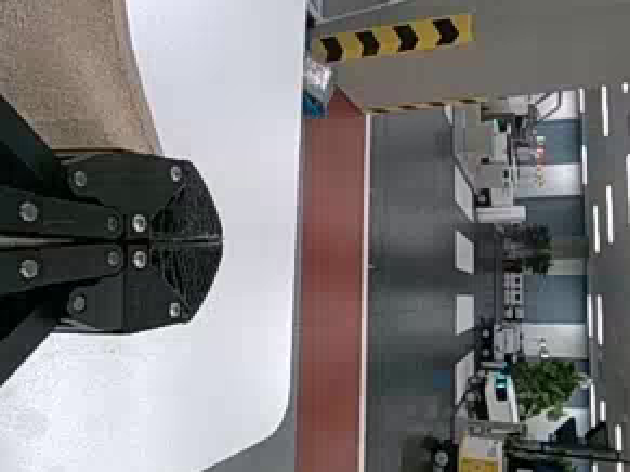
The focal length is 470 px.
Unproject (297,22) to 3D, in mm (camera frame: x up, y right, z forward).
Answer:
(232, -17, 518)

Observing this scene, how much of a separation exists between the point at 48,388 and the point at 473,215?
840.2cm

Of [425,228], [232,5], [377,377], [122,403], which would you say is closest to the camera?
[122,403]

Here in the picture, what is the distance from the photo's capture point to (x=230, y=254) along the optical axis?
0.406m

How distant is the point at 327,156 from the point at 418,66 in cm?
69.0

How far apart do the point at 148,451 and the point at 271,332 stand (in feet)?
0.521

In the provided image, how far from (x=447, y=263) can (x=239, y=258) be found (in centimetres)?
568.8

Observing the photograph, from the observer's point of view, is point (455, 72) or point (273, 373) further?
point (455, 72)

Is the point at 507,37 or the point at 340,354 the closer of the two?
the point at 507,37

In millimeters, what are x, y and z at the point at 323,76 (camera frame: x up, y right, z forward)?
(735, 46, 2187)

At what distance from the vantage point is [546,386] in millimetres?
7988

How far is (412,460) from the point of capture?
13.301 feet

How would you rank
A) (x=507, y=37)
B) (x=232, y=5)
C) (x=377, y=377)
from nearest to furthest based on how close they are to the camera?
1. (x=232, y=5)
2. (x=507, y=37)
3. (x=377, y=377)

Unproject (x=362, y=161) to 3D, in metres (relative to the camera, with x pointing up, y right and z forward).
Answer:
(0.499, 0.325, 3.133)

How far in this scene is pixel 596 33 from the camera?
6.366ft

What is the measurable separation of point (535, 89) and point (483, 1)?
2.478 ft

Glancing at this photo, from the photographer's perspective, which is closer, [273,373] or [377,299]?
[273,373]

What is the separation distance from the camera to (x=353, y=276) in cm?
295.5

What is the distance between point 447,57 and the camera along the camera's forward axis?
225.0 cm

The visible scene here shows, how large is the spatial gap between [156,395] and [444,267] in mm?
5660

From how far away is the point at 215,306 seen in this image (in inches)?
15.26

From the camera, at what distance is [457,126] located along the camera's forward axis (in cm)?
665.7

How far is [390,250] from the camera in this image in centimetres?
366.9
